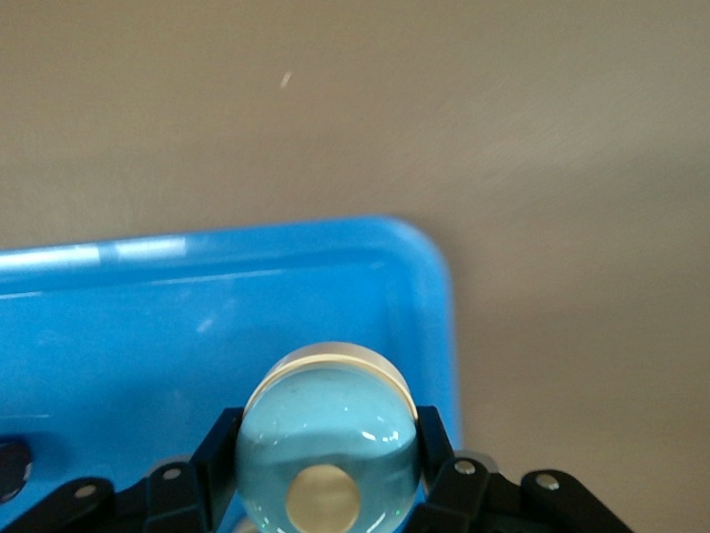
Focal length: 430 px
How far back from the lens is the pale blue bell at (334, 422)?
Roughly 12cm.

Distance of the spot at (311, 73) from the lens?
Roughly 21cm.

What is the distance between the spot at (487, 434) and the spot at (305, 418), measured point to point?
Roughly 15cm.

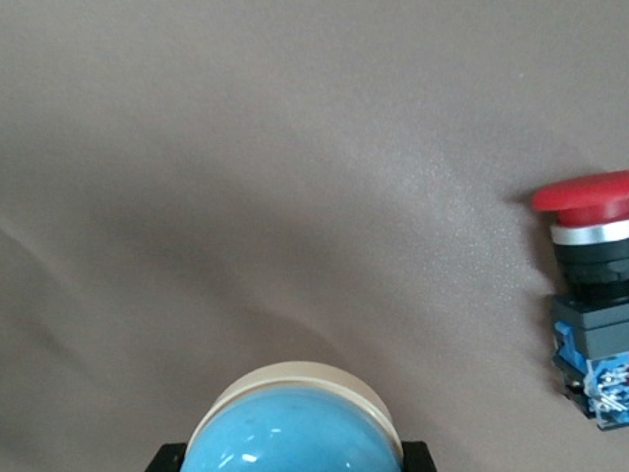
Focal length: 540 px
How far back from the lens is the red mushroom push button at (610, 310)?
Roughly 16cm.

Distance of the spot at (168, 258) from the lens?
Roughly 19cm.

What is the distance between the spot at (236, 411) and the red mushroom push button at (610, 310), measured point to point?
Roughly 11cm.

